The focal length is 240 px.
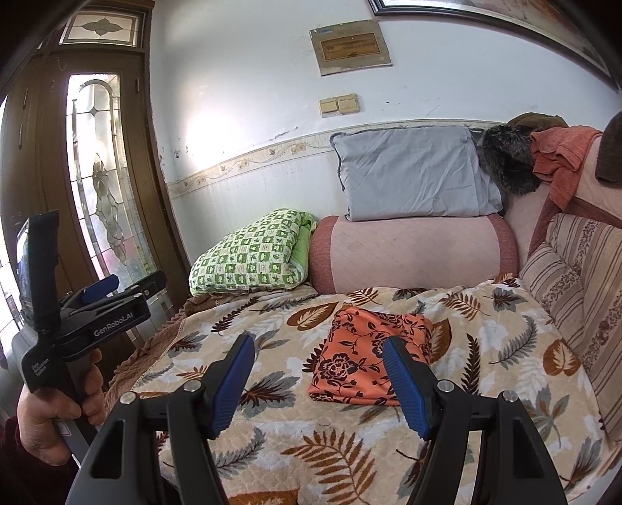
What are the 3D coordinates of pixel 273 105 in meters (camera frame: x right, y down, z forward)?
(-0.199, -0.796, 0.911)

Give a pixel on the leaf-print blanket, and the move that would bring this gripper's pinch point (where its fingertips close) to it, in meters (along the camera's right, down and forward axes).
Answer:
(486,350), offset (0.393, 0.141, 0.298)

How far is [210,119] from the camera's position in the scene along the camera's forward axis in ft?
3.28

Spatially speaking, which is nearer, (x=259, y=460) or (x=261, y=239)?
(x=259, y=460)

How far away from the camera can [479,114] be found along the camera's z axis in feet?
2.24

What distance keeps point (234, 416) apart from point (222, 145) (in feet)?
3.97

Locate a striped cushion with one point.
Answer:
(575,280)

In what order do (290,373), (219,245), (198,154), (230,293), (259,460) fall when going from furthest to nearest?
1. (198,154)
2. (219,245)
3. (230,293)
4. (290,373)
5. (259,460)

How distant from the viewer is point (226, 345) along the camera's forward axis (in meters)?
0.64

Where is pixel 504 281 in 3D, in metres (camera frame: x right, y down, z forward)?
(0.669, 0.028, 0.650)

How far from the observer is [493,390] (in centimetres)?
32.3

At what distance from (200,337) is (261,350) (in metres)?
0.25

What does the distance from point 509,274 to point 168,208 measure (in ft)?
5.54

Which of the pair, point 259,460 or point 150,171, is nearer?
point 259,460

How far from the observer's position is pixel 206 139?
1060 millimetres

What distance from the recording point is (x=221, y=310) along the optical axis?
2.611 ft

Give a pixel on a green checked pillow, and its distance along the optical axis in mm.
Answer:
(248,256), 859 mm

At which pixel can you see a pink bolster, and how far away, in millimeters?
[416,249], 762 millimeters

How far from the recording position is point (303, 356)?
575 mm

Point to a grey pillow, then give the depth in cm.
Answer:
(412, 175), 78.9 cm

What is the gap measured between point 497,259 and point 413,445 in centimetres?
69.6

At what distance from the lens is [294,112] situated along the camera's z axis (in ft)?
2.98
